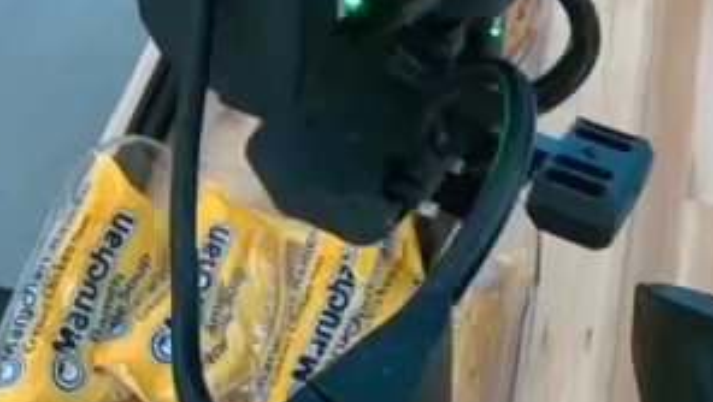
Along the camera's viewing axis, point x=323, y=323 is 42.4 centimeters out.
Relative to the camera, point x=340, y=299 is deeper than point x=466, y=71 by 17.6 centimeters.
The estimated depth of point x=268, y=229 from the camera is 47.3 centimeters.
